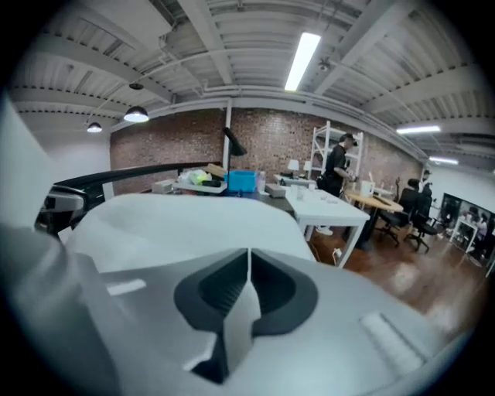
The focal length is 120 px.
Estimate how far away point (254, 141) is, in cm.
274.7
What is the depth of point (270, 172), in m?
2.878
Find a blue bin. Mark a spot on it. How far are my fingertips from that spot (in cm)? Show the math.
Where the fingertips would meet: pixel (241, 247), depth ≈ 10.7 cm
Blue bin: pixel (243, 180), depth ≈ 106.0 cm
Forward = object depth − fingertip depth = 106.0 − 10.7 = 95.3 cm
Right of the fingertips ≈ -4.1 cm
Down from the fingertips ≈ -16.6 cm
Total distance = √(forward² + right² + down²) = √(95.3² + (-4.1)² + (-16.6)²) = 96.8 cm
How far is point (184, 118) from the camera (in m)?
2.759
